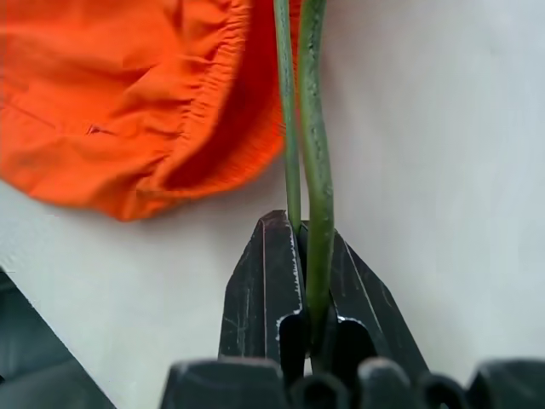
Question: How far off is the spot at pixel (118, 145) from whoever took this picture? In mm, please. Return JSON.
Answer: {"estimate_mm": 155}

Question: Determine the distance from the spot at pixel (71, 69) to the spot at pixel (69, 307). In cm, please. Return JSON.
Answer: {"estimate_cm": 12.8}

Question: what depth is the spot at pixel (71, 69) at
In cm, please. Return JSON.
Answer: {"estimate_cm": 18.1}

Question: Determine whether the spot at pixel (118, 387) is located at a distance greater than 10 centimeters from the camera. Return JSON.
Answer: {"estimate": true}

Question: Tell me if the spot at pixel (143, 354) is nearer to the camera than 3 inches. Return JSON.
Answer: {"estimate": false}

